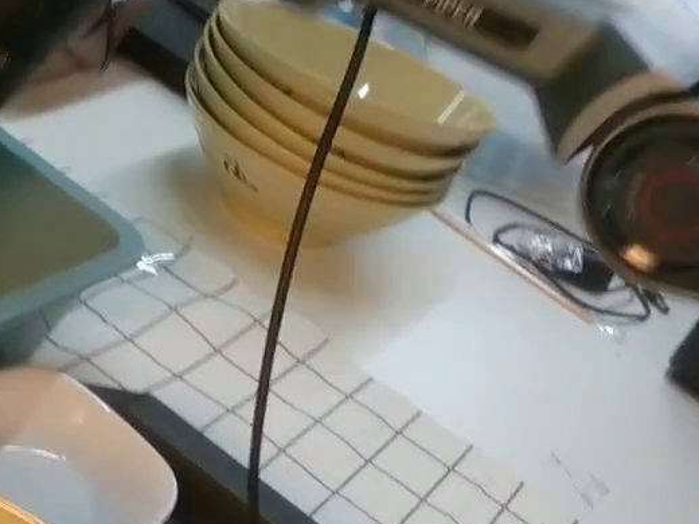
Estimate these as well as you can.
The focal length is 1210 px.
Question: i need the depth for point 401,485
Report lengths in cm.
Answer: roughly 76.7 cm

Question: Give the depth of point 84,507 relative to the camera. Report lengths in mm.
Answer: roughly 608 mm

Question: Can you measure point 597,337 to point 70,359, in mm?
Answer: roughly 518 mm

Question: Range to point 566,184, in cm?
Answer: roughly 135.9 cm

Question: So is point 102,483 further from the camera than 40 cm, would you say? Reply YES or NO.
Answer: YES

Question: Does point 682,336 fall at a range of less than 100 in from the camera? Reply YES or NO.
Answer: YES

